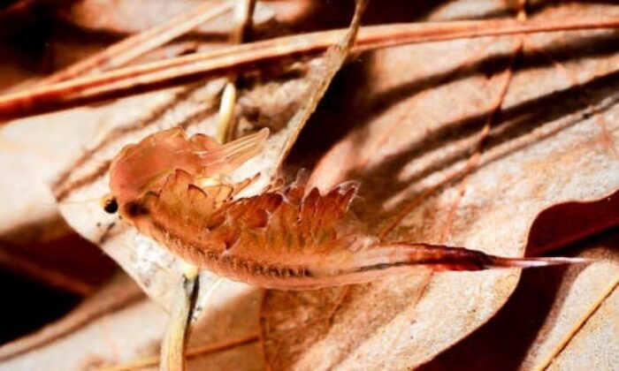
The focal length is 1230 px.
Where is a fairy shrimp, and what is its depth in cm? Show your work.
Pixel: (264, 220)
Edge pixels: (112, 177), (576, 259)
Apparent size = √((576 - 112)² + (259 - 177)²) = 471 px
True size ≈ 2.2 cm
Depth = focal length × true size / apparent size = 1230 × 2.2 / 471 = 5.7 cm
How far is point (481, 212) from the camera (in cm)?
6.0
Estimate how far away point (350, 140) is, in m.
0.064
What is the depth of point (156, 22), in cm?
7.2
